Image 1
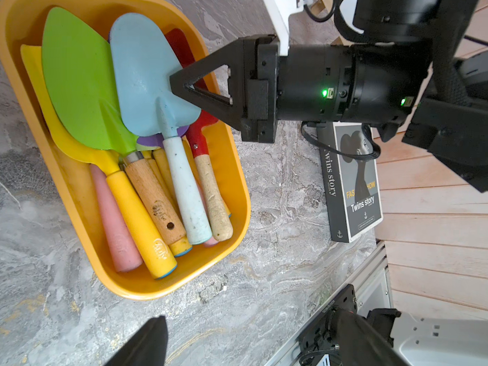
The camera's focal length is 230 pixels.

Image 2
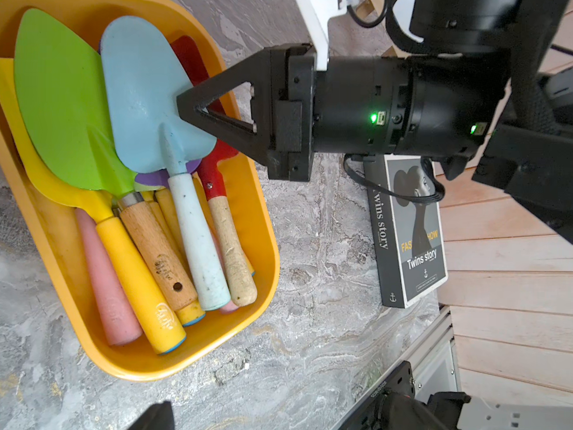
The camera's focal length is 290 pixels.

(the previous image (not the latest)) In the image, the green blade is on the left.
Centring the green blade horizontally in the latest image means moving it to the right.
